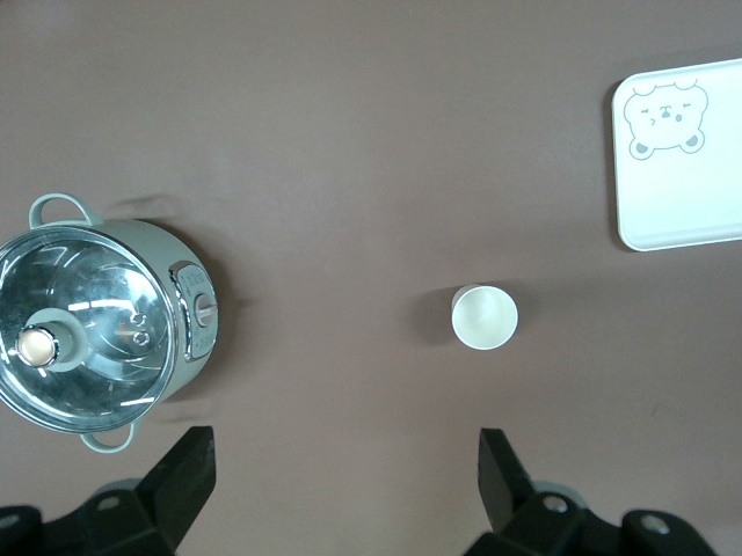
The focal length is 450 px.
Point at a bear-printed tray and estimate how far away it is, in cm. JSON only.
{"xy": [676, 116], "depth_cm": 56.3}
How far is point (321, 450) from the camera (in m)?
0.656
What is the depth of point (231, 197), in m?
0.607
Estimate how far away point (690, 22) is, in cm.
55.0
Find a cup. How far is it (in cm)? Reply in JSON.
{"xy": [482, 312], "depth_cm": 54.0}
